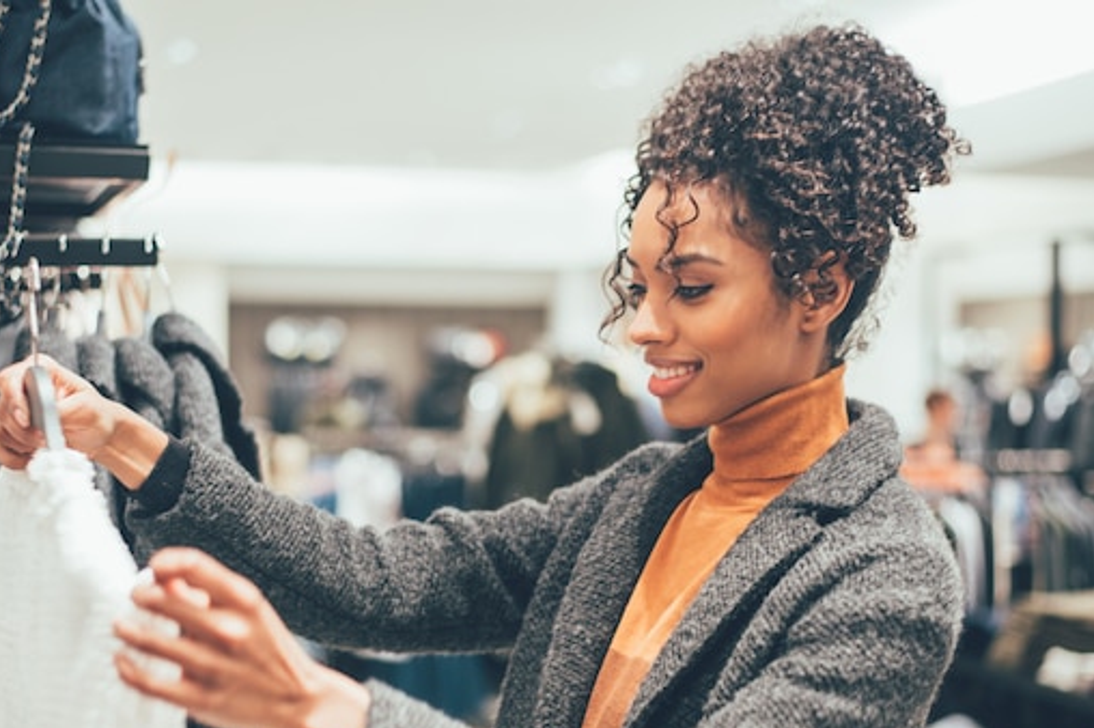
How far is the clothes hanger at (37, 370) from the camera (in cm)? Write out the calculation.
Edges: (29, 260), (56, 449)
True size ≈ 14.1 cm
Size in the image = sqrt((56 - 29)^2 + (449 - 260)^2) = 191 px
Focal length ≈ 1350 px
Distance = focal length * true size / size in the image = 1350 * 14.1 / 191 = 99.7 cm
